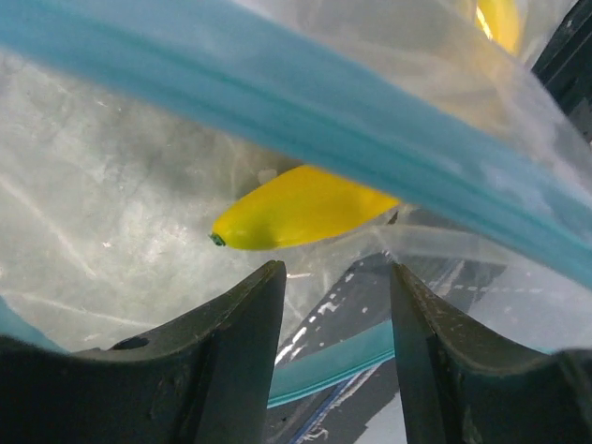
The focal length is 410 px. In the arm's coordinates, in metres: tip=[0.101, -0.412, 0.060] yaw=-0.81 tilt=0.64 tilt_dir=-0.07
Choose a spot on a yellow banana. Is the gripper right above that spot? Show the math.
Yellow banana: at (305, 207)
Going straight down, the gripper lands at: (286, 212)
Offset right in the picture ≈ -0.003 m
Offset up in the picture ≈ 0.017 m
Picture right, in the arm's axes = (cos(yaw), sin(yaw)) = (cos(-0.81), sin(-0.81)) = (0.689, -0.724)
Picture up, in the arm's axes = (-sin(yaw), cos(yaw)) = (0.724, 0.689)
Move = offset right · picture right + offset up · picture up = -0.003 · (0.689, -0.724) + 0.017 · (0.724, 0.689) = (0.010, 0.014) m
Target = tip + move = (0.101, -0.412) + (0.010, 0.014) = (0.111, -0.398) m
Distance to move = √(0.010² + 0.014²) = 0.017 m
Lined up (within 0.02 m)? 0.017 < 0.02, so yes
